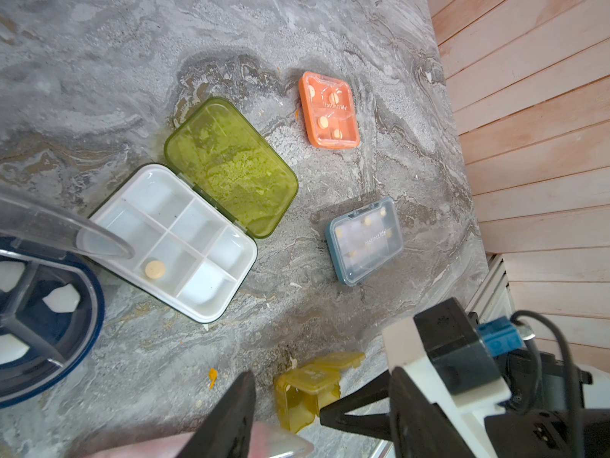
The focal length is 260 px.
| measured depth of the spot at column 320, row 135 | 25.7 cm |
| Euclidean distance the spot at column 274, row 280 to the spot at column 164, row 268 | 9.1 cm |
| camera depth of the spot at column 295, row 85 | 26.8 cm |
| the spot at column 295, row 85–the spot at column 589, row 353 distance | 79.3 cm |
